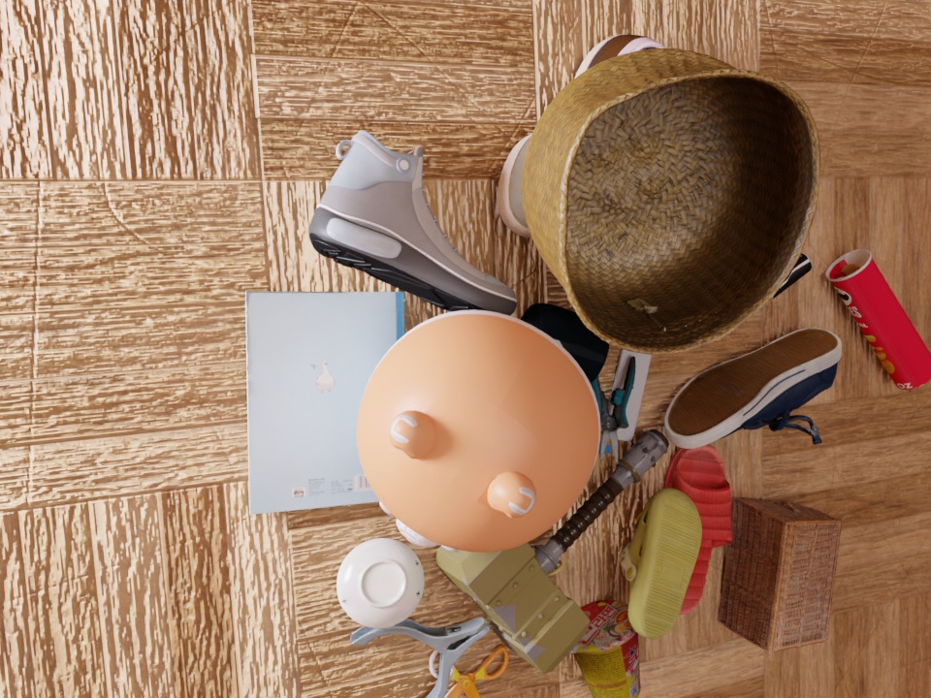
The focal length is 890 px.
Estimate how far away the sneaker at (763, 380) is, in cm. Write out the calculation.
Edges: (664, 433), (841, 341)
Physical size across the view: about 27.6 cm
Size in the image = sqrt((841 - 664)^2 + (433 - 341)^2) = 199 px
Depth = focal length * physical size / size in the image = 890 * 27.6 / 199 = 123.4 cm
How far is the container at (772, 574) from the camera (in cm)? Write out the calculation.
Edges: (779, 500), (779, 650)
Physical size across the view: about 21.2 cm
Size in the image = 650 - 500 = 150 px
Depth = focal length * physical size / size in the image = 890 * 21.2 / 150 = 125.8 cm
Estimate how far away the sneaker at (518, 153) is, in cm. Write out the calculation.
Edges: (635, 35), (502, 220)
Physical size across the view: about 27.5 cm
Size in the image = sqrt((635 - 502)^2 + (220 - 35)^2) = 228 px
Depth = focal length * physical size / size in the image = 890 * 27.5 / 228 = 107.3 cm
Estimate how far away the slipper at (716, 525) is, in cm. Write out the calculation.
Edges: (678, 449), (698, 604)
Physical size across the view: about 21.6 cm
Size in the image = sqrt((698 - 678)^2 + (604 - 449)^2) = 156 px
Depth = focal length * physical size / size in the image = 890 * 21.6 / 156 = 123.2 cm
